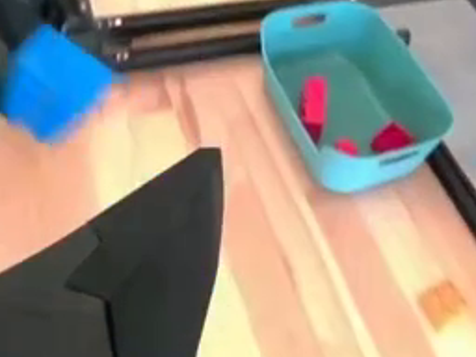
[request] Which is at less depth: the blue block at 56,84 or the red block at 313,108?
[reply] Of the blue block at 56,84 and the red block at 313,108, the one in front from the camera's view is the blue block.
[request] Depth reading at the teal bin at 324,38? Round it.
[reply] Seen from the camera, the teal bin at 324,38 lies at a depth of 0.71 m.
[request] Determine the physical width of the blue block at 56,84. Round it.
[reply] A grasp on the blue block at 56,84 requires a jaw opening of about 0.03 m.
